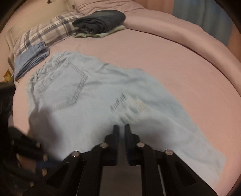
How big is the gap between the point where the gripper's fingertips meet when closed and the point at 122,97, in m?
0.043

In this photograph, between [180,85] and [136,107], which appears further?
[180,85]

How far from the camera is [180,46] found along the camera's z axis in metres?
0.278

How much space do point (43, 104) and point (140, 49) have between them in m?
0.292

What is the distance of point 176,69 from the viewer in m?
0.192

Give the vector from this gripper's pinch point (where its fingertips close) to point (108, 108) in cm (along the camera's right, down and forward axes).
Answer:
(-1.8, -2.7, 0.2)

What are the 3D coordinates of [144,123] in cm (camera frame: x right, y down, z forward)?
(3.2, 2.8, 11.4)

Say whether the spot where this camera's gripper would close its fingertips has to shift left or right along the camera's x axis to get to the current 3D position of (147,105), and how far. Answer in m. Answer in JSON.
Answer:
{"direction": "right", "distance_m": 0.038}

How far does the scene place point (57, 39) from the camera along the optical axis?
1.216ft

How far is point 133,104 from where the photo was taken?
128 mm

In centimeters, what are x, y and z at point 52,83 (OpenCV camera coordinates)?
(-14.7, -4.0, 16.2)

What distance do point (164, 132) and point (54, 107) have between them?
177mm

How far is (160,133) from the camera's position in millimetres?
105

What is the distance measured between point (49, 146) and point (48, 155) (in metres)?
0.016

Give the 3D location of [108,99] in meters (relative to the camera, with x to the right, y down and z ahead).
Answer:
(-0.016, -0.003, 0.137)

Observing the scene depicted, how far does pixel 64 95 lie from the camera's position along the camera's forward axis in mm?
142

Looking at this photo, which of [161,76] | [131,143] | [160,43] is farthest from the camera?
[160,43]

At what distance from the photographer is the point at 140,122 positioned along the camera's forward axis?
11.5cm

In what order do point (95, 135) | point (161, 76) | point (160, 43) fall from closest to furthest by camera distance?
1. point (95, 135)
2. point (161, 76)
3. point (160, 43)

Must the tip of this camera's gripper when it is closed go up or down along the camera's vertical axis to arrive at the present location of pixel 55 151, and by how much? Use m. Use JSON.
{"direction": "down", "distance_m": 0.036}

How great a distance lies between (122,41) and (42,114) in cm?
33.2

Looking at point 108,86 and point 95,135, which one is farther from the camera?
point 108,86

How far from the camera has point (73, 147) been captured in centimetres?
10.5

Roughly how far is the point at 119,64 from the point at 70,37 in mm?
463

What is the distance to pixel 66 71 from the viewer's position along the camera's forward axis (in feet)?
0.558

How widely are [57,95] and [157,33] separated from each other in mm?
457

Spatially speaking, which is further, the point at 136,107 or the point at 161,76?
the point at 161,76
